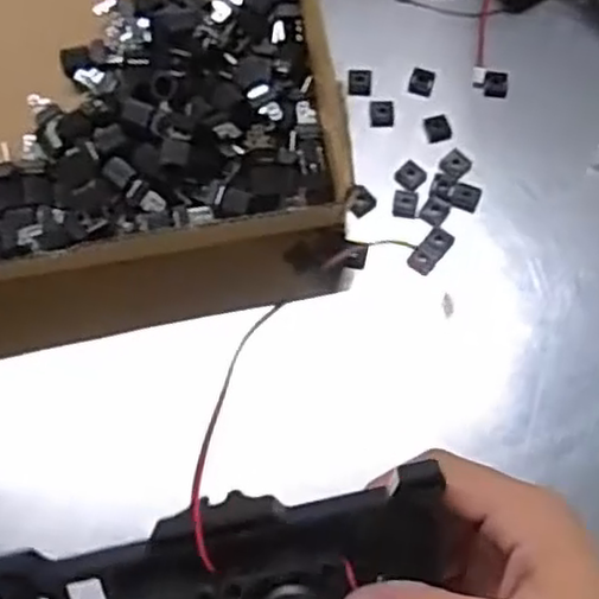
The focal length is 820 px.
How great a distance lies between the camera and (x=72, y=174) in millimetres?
412

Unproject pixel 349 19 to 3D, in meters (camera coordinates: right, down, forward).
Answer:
(0.030, -0.158, 0.488)

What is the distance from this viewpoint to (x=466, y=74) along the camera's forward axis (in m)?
0.465

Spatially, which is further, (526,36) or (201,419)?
(526,36)

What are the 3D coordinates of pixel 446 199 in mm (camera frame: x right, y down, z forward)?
(78, -52, 437)

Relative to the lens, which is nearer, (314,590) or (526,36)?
(314,590)

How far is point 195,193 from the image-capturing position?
41.2 cm

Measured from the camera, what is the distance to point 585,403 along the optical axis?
386 mm

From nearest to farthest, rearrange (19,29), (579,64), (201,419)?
1. (201,419)
2. (579,64)
3. (19,29)

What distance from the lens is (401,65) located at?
0.472 m

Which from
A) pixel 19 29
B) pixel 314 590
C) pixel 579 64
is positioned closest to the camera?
pixel 314 590

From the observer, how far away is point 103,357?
41.9cm

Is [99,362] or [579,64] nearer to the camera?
[99,362]

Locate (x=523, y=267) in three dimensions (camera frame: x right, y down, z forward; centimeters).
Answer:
(11.6, -1.7, 42.0)

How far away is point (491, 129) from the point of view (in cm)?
45.4

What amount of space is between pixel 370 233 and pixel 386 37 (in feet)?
0.408

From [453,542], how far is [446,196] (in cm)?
21.5

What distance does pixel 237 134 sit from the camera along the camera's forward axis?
15.98 inches

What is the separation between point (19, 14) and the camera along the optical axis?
2.123 feet

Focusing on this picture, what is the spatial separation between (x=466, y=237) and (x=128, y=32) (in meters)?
0.198

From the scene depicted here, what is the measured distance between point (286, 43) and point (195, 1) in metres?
0.051

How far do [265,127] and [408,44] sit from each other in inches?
4.51

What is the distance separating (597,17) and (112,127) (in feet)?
0.910
